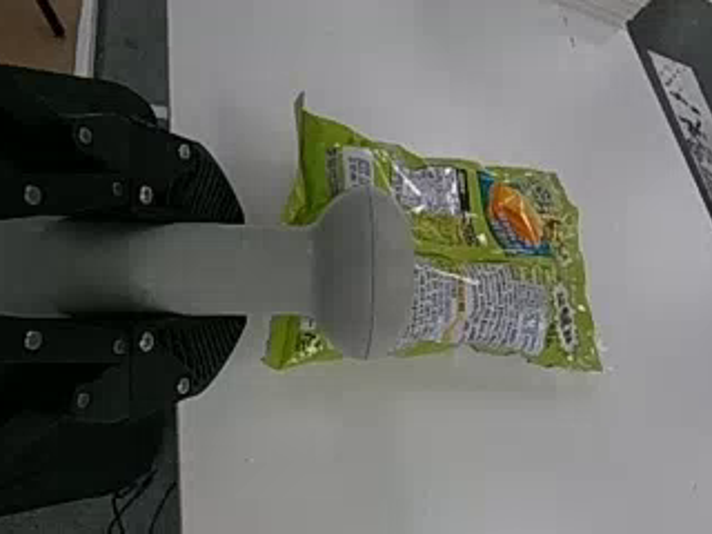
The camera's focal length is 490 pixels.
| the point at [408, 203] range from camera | 12.1 inches |
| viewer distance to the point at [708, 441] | 15.7 inches |
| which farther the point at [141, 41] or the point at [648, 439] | The point at [141, 41] |
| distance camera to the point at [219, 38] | 14.0 inches |
